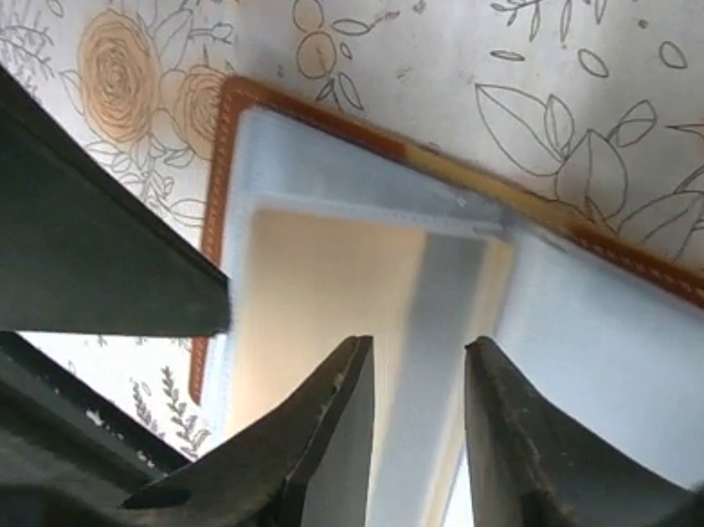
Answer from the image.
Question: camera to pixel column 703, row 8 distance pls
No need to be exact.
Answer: Measured from the camera, pixel column 703, row 8 is 5 inches away.

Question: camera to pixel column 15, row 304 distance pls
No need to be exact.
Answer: Measured from the camera, pixel column 15, row 304 is 7 inches away.

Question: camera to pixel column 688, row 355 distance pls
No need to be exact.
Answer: Measured from the camera, pixel column 688, row 355 is 6 inches away.

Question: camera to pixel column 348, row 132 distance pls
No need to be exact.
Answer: Measured from the camera, pixel column 348, row 132 is 8 inches away.

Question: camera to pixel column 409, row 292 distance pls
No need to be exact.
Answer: Measured from the camera, pixel column 409, row 292 is 7 inches away.

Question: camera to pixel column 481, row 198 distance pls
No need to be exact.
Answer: Measured from the camera, pixel column 481, row 198 is 7 inches away.

